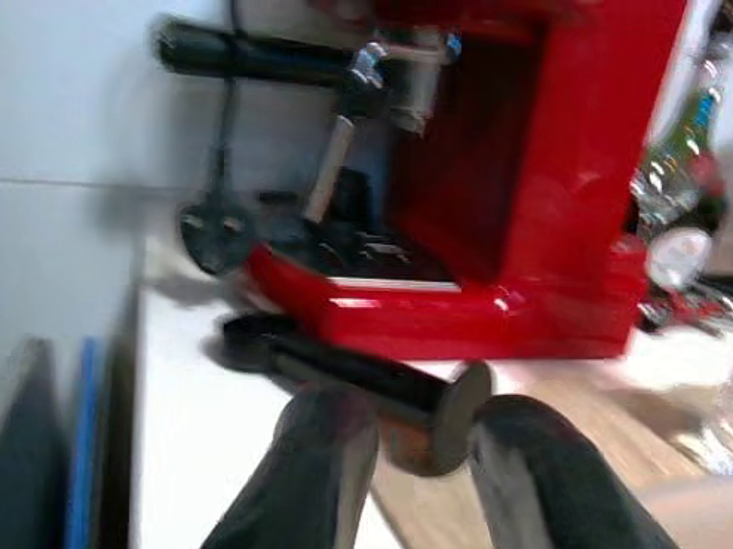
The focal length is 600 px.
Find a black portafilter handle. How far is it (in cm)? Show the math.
Pixel: (190, 48)
Edge pixels: (247, 78), (254, 37)
Apparent size = √((254 - 247)² + (78 - 37)²) = 42 px
Actual size ≈ 2.2 cm
Depth = focal length × actual size / apparent size = 600 × 2.2 / 42 = 31.4 cm
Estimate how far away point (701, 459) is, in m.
0.28
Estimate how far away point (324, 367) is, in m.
0.28
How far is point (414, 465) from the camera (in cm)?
24.8
